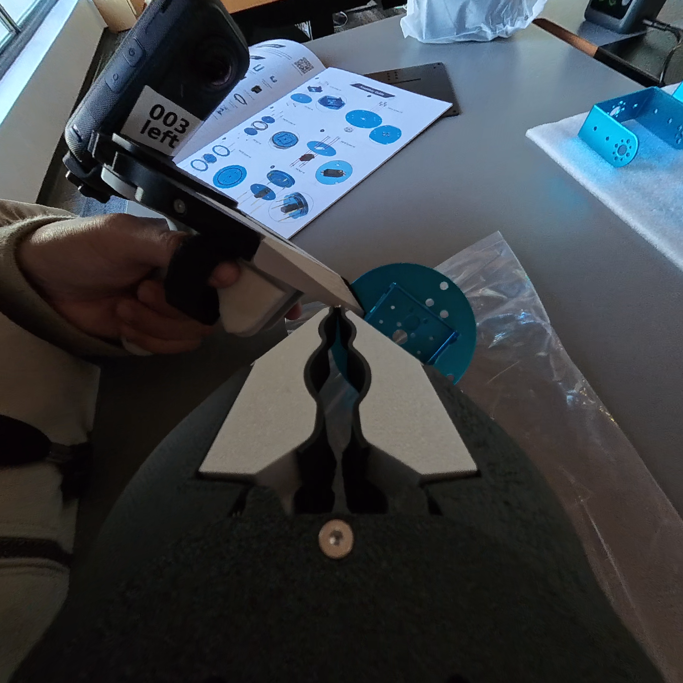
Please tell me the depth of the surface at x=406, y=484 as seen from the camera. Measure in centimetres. ~6.4 cm
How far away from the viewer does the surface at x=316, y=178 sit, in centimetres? ~30.6 cm
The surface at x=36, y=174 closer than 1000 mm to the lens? no
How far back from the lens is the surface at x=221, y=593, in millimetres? ~43 mm
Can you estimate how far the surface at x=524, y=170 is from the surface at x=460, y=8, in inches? ~11.5 in
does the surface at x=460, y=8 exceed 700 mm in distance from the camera no
